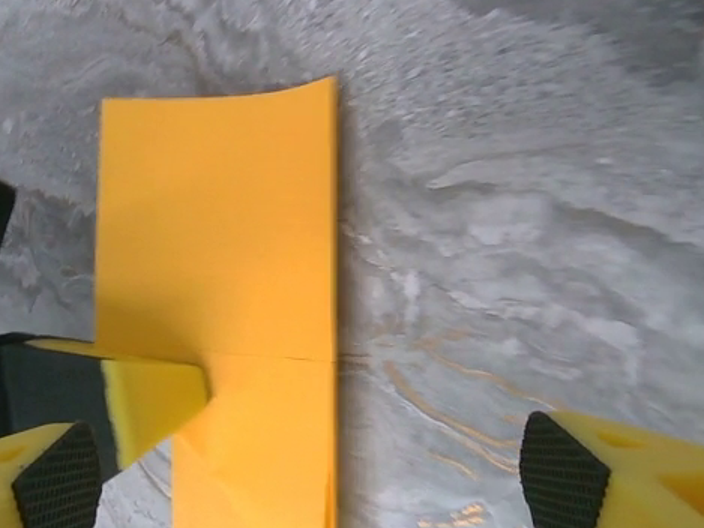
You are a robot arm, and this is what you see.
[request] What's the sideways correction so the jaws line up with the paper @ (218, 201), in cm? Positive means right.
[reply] -3.4
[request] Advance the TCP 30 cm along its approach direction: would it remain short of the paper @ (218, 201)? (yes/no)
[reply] no
